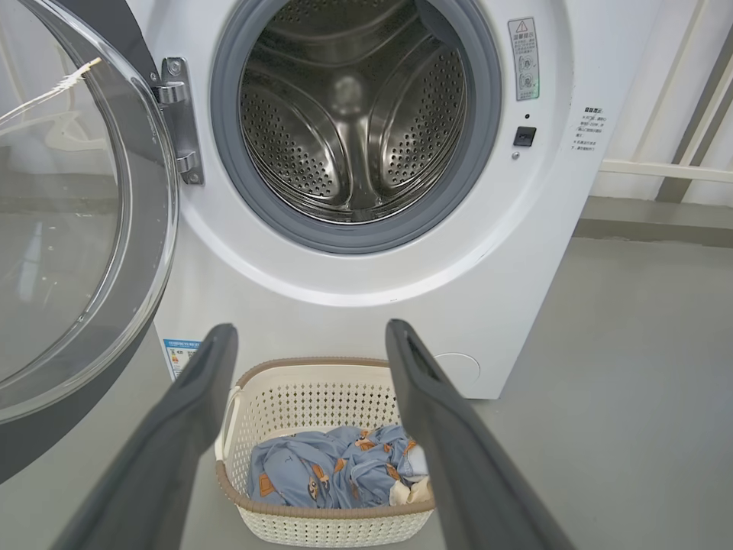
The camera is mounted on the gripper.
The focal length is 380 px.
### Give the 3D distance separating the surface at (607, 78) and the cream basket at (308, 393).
54.0 centimetres

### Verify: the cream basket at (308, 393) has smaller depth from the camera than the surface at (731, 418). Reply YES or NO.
YES

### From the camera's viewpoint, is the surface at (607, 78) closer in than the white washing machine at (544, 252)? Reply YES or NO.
YES

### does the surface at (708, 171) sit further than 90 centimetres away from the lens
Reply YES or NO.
YES

